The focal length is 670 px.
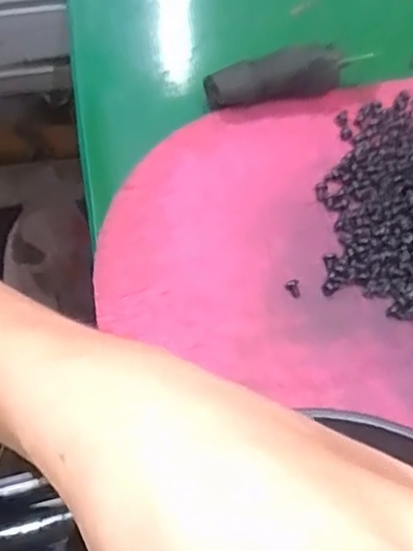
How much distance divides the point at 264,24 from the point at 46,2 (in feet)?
0.386

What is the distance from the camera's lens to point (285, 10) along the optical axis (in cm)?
32.9

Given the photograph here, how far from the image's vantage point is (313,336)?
24.8 centimetres

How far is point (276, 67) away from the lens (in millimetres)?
285

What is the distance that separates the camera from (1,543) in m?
0.197

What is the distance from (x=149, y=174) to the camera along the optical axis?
10.99 inches

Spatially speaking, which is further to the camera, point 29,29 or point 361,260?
point 29,29

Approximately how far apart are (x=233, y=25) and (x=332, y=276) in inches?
5.78

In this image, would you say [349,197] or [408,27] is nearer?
[349,197]

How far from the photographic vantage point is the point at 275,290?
0.255 metres

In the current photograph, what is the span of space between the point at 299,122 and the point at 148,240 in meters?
0.083

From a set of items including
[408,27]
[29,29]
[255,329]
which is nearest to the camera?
[255,329]

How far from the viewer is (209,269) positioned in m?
0.258

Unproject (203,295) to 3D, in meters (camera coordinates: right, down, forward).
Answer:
(-0.001, 0.008, 0.252)

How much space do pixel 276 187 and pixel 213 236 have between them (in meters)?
0.034

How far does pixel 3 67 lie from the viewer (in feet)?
1.302

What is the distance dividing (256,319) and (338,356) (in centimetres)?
3.3

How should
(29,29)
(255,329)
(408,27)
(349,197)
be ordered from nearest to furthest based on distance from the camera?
(255,329) < (349,197) < (408,27) < (29,29)

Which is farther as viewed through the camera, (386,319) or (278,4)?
(278,4)

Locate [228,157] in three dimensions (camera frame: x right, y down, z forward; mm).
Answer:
(9, -47, 284)

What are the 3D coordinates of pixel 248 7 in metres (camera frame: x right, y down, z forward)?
(0.019, -0.124, 0.336)

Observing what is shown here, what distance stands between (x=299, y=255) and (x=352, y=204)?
30 millimetres

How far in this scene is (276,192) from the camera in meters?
0.276
